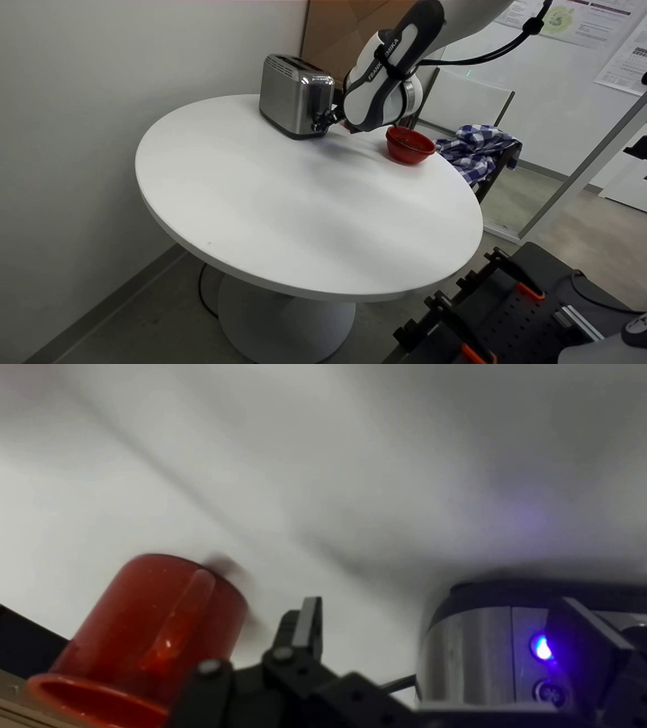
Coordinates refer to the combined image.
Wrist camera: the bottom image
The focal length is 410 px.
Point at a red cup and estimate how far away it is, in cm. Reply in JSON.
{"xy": [154, 626], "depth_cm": 20.6}
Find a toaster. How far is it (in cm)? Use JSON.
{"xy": [467, 655], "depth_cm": 17.2}
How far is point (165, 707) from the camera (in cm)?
19.0
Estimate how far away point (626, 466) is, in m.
0.14
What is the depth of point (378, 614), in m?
0.24
